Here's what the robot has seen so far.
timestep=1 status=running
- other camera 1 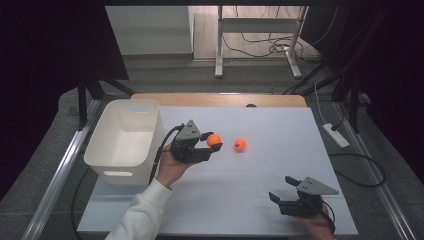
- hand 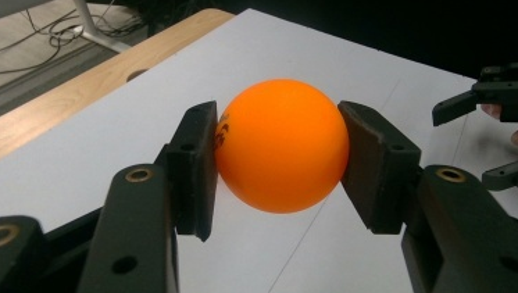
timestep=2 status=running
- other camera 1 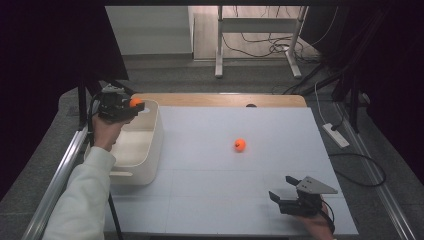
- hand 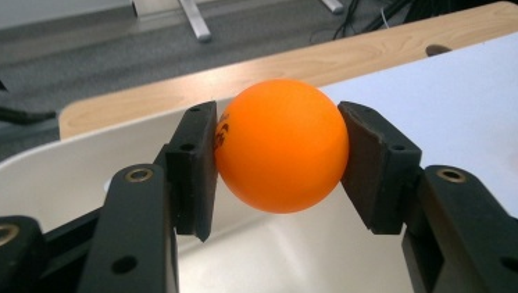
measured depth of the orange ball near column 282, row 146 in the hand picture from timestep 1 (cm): 9.0
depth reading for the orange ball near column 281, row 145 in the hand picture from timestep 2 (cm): 9.2
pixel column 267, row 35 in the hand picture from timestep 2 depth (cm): 158.8
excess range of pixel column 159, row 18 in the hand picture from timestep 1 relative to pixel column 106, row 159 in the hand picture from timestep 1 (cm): 159.2
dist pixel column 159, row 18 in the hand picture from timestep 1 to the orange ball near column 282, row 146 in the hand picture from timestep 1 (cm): 208.4
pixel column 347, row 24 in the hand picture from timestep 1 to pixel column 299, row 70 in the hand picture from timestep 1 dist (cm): 88.0
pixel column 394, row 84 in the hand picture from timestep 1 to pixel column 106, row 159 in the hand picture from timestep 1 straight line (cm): 38.0
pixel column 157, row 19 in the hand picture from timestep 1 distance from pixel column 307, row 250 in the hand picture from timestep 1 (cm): 200.9
